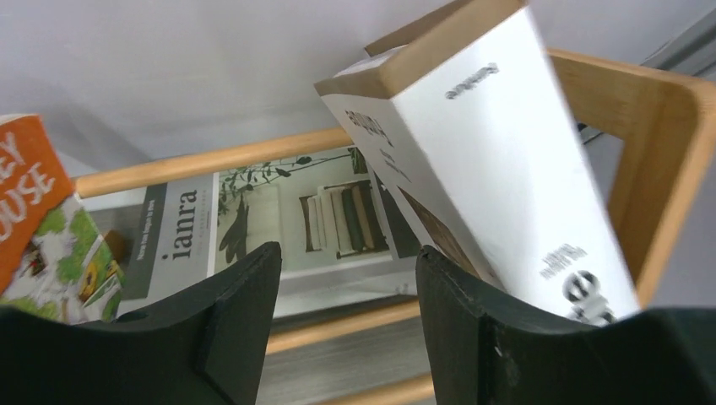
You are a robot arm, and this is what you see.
Operator: you're the gripper. is the orange book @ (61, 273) less than 7.2 cm from your fingertips?
Robot: No
